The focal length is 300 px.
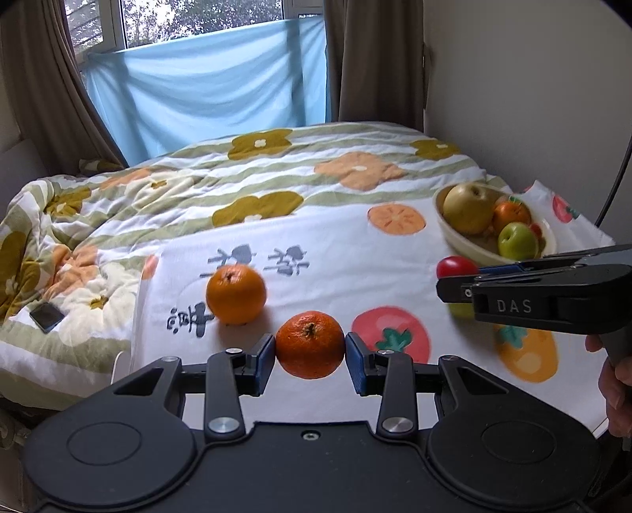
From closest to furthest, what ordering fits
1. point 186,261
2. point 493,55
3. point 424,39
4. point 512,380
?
point 512,380, point 186,261, point 493,55, point 424,39

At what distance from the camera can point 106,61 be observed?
0.957 m

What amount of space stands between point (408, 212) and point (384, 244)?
9.1 centimetres

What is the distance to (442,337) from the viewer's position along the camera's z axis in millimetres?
266

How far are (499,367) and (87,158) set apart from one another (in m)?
1.930

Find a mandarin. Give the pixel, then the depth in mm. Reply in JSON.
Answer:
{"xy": [310, 344], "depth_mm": 142}

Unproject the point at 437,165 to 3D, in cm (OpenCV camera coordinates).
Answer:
(45.7, -39.1, 94.2)

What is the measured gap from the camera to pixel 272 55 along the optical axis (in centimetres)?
124.0

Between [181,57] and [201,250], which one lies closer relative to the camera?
[201,250]

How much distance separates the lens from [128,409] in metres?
0.060

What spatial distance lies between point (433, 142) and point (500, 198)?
864 millimetres

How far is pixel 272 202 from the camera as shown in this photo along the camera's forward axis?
2.645 feet

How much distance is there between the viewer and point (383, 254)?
0.357 m

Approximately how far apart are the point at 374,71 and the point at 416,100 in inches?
11.12

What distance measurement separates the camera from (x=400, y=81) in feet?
4.265

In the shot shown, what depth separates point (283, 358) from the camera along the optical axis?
0.478 ft

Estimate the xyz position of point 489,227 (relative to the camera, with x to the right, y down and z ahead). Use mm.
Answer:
(250, -65, 354)

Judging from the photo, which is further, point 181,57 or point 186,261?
point 181,57
